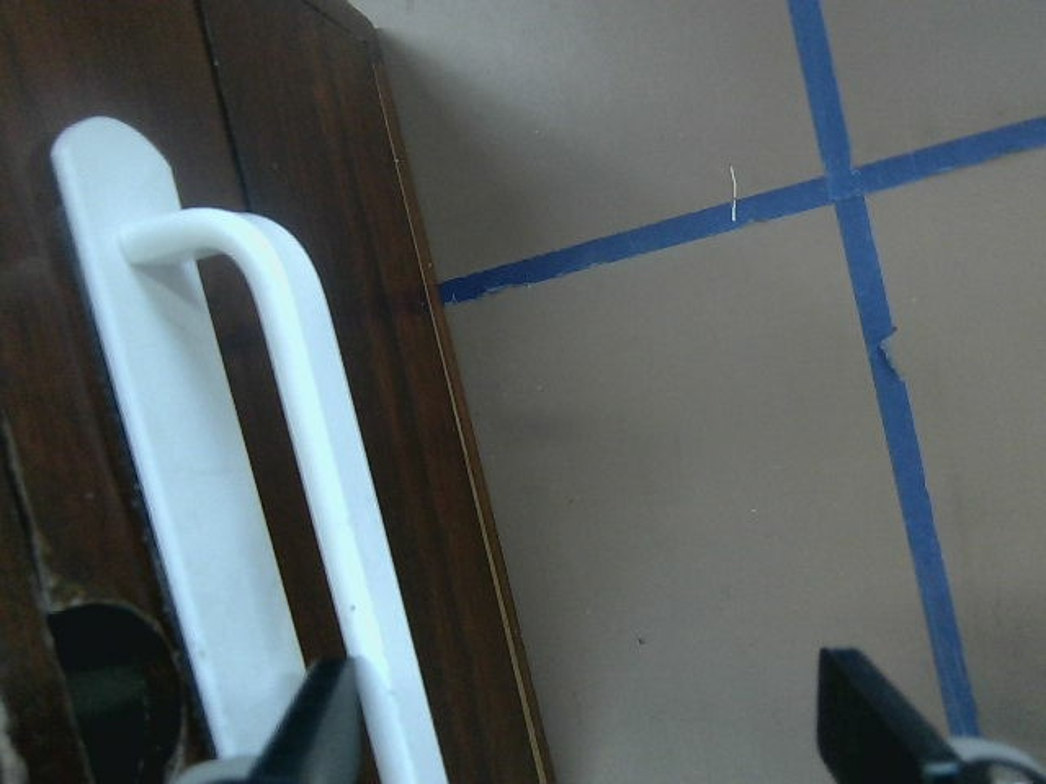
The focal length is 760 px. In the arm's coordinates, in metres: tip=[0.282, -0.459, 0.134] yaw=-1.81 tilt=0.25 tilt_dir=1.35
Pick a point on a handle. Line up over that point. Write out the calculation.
Handle: at (125, 211)
Where the gripper would land: (645, 508)
Error right in the picture ≈ -0.080 m
Error up in the picture ≈ 0.096 m
Picture right, in the arm's axes = (cos(yaw), sin(yaw)) = (cos(-1.81), sin(-1.81)) = (-0.237, -0.972)
Picture up, in the arm's axes = (-sin(yaw), cos(yaw)) = (0.972, -0.237)
Move = error right × picture right + error up × picture up = -0.080 × (-0.237, -0.972) + 0.096 × (0.972, -0.237) = (0.112, 0.055) m
Goal = tip + move = (0.282, -0.459) + (0.112, 0.055) = (0.394, -0.404) m
Length of the move = √(0.112² + 0.055²) = 0.125 m
Lined up before the move (within 0.02 m)? 0.125 ≥ 0.02, so no
